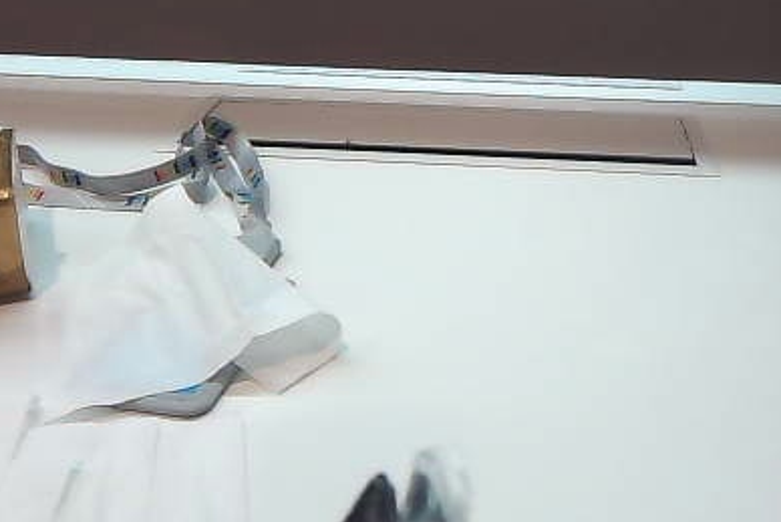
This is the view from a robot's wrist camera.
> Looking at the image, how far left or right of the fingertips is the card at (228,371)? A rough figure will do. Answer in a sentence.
The horizontal offset in the image from the tool tip to the card at (228,371) is 113mm to the left.
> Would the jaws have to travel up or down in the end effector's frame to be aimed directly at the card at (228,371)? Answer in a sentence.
To aim directly at the card at (228,371), the end effector must shift, in its own frame, down.
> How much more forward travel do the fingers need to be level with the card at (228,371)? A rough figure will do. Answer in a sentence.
Moving straight along its axis, the tool tip reaches the level of the card at (228,371) after 229mm.
